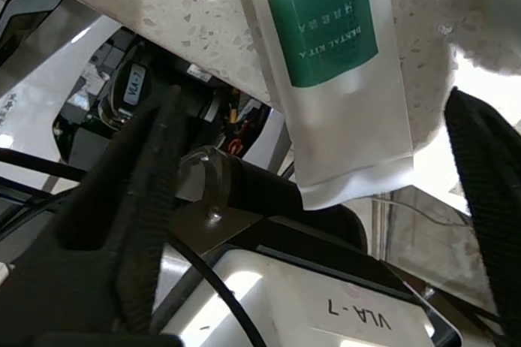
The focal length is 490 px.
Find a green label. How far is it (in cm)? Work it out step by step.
Location: (330, 27)
Edges: (279, 39), (371, 13)
Apparent size = √((371 - 279)² + (39 - 13)²) = 96 px
True size ≈ 2.6 cm
Depth = focal length · true size / apparent size = 490 · 2.6 / 96 = 13.3 cm
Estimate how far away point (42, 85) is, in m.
0.750
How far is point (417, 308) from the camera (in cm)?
39.3
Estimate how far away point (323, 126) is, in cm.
15.1
